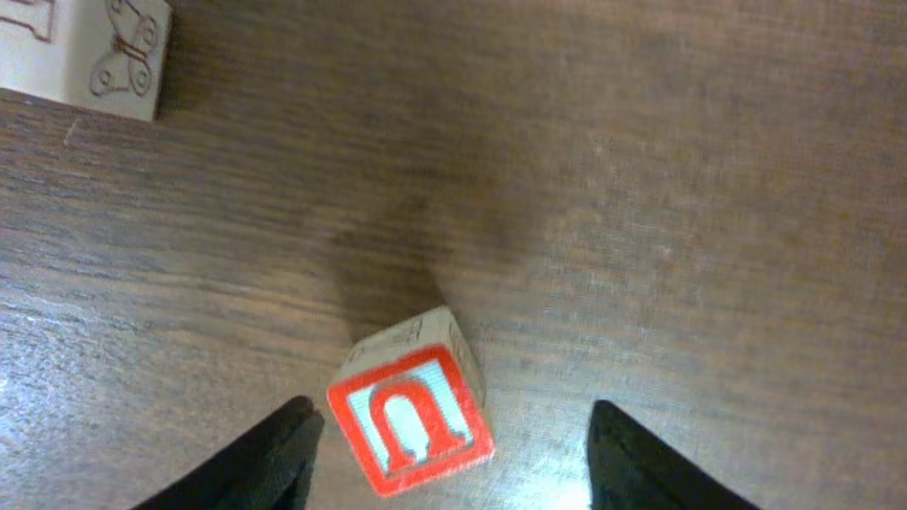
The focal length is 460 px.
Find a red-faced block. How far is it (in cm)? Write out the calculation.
Pixel: (407, 388)
Edges: (379, 333), (443, 475)
Span in the image = √((443 − 379)² + (475 − 333)²) = 156 px
Actual span ≈ 4.0 cm
Depth = focal length × actual span / span in the image = 460 × 4.0 / 156 = 11.8 cm
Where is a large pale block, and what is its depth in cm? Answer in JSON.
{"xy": [82, 47], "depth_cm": 9.5}
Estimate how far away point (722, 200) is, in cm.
13.0
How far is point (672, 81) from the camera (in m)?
0.13
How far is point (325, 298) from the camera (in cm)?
13.4
